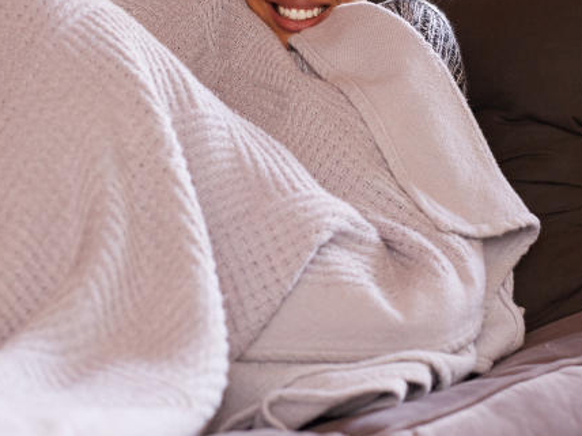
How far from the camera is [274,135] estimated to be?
162cm

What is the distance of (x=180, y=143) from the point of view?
1360mm

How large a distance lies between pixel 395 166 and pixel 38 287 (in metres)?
0.49

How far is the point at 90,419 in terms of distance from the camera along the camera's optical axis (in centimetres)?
106

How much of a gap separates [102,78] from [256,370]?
0.99 feet

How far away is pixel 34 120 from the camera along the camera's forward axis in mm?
1300

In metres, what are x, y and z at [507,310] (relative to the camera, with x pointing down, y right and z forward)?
(0.10, 0.24, 1.58)

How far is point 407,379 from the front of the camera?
137 cm

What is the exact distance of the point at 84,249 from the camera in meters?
1.24

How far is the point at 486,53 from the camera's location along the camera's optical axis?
1.82m

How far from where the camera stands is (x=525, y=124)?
70.6 inches

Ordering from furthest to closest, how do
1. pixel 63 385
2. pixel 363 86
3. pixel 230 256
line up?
1. pixel 363 86
2. pixel 230 256
3. pixel 63 385

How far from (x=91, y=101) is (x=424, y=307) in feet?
1.24

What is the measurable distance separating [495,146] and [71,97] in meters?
0.65

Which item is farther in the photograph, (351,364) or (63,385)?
(351,364)

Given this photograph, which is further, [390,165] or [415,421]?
[390,165]

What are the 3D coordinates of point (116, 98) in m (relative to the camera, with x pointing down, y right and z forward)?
(-0.11, -0.16, 1.30)

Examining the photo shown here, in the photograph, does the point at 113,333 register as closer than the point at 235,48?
Yes

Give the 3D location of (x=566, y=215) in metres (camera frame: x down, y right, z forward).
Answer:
(0.00, 0.33, 1.72)

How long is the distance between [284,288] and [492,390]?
0.23 metres

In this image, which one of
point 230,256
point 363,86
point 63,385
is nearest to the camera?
point 63,385

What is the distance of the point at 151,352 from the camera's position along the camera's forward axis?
46.8 inches
